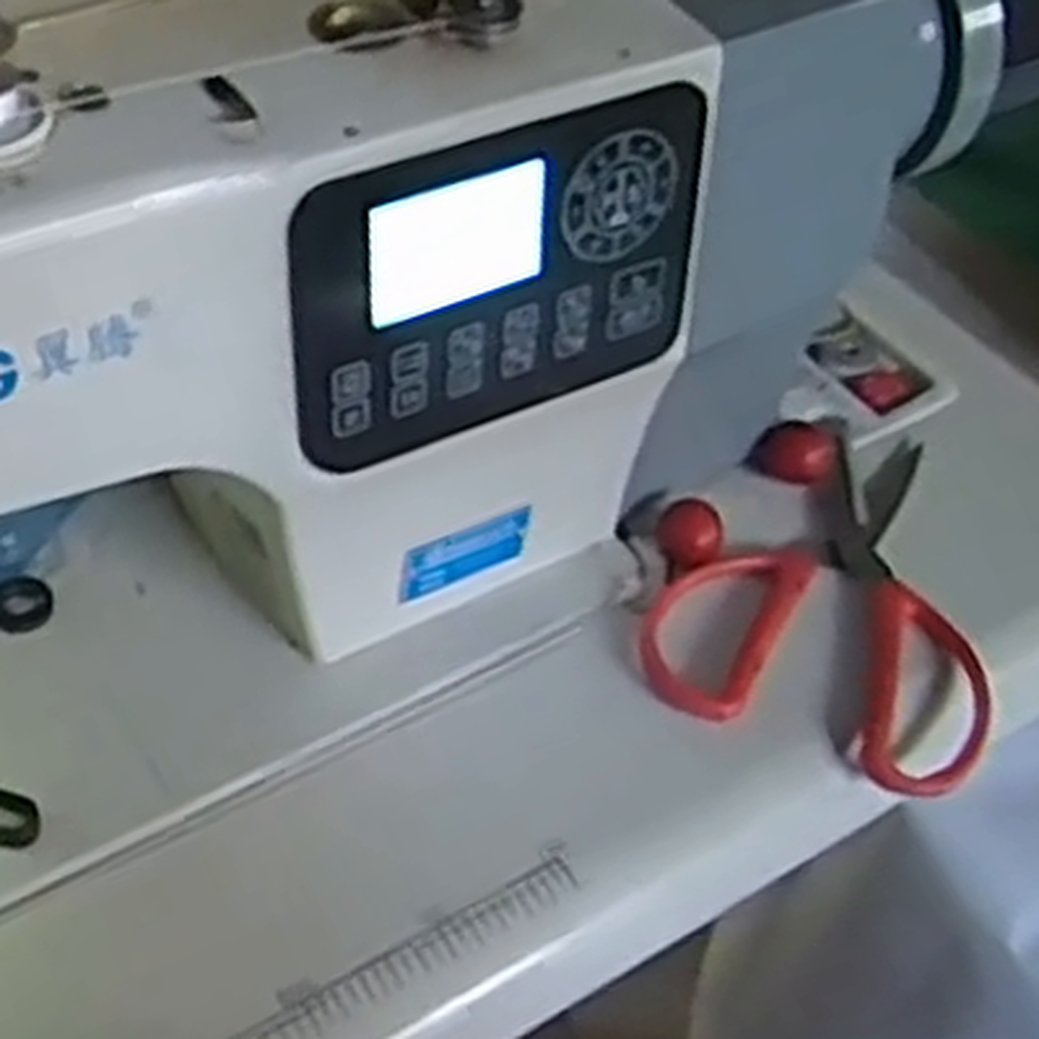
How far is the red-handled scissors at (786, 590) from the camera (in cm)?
65.4
